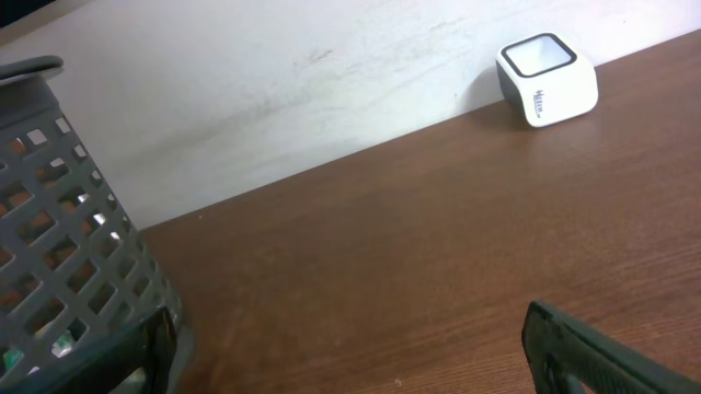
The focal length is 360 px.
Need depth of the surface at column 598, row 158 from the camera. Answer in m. The depth is 0.382 m.
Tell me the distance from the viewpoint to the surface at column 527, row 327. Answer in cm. 9.2 cm from the camera.
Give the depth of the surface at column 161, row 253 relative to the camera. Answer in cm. Close to 59.3 cm.
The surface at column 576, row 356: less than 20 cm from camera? yes
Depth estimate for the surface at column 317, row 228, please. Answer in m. Depth: 0.478 m.
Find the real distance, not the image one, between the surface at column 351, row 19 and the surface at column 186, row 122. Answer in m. Roughly 0.324 m in a straight line.
